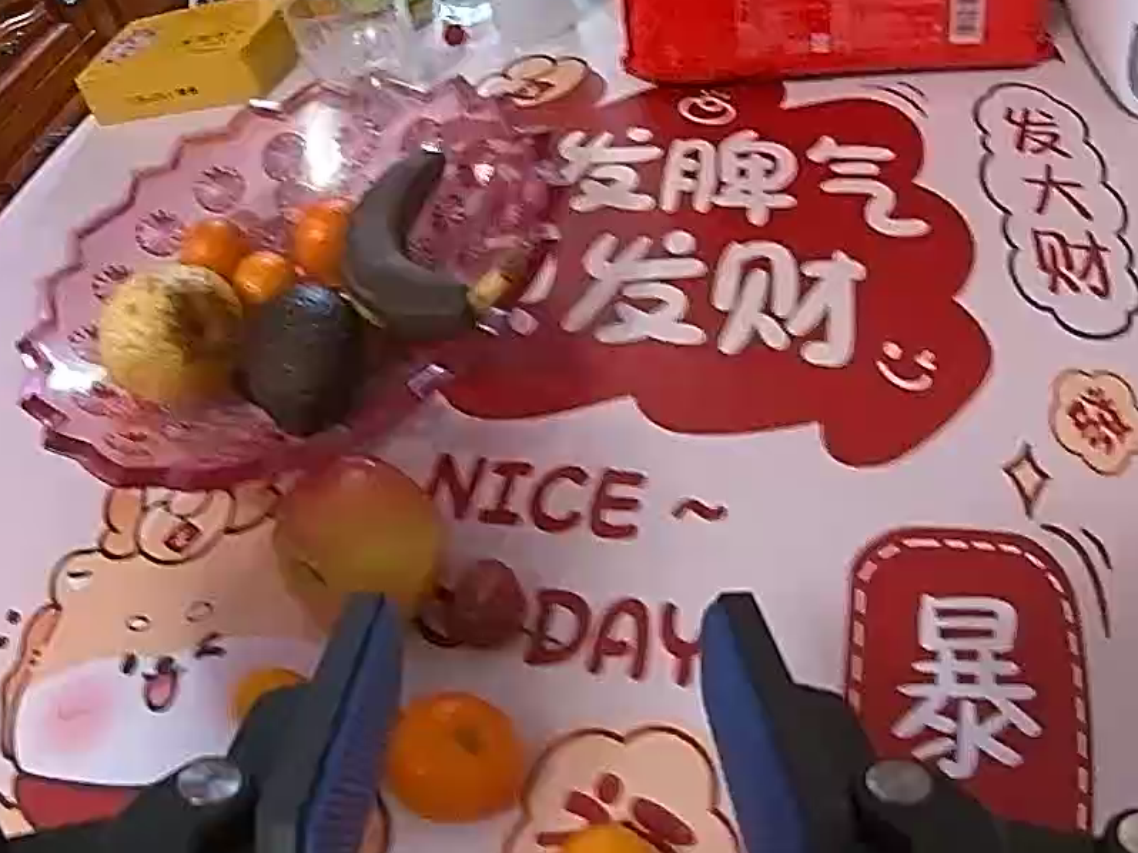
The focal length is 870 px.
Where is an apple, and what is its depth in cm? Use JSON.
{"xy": [358, 534], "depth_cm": 29.3}
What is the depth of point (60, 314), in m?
0.401
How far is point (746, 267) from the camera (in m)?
0.424
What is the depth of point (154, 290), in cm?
36.7
